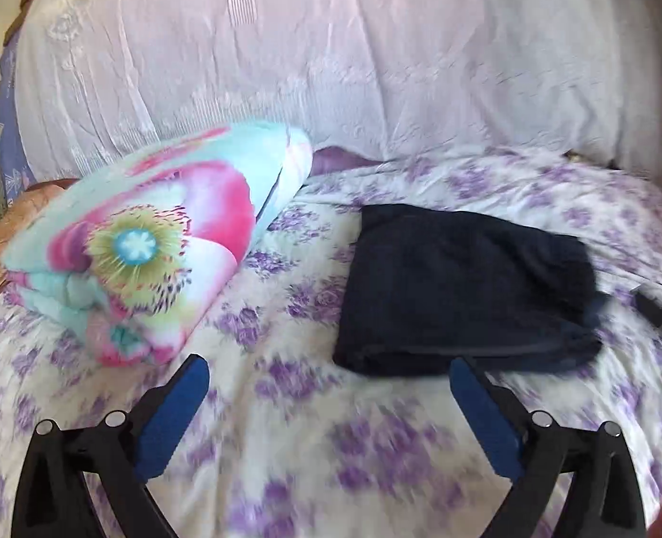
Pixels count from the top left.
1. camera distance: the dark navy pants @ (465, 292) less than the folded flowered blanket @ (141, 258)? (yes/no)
No.
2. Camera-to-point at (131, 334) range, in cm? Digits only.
18.4
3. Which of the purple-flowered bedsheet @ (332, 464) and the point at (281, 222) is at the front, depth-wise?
purple-flowered bedsheet @ (332, 464)
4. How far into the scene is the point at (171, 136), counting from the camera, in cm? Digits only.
50.0
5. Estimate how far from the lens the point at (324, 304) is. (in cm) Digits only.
27.2
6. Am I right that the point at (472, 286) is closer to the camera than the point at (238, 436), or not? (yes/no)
No.
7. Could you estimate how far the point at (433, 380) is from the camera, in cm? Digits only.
19.8
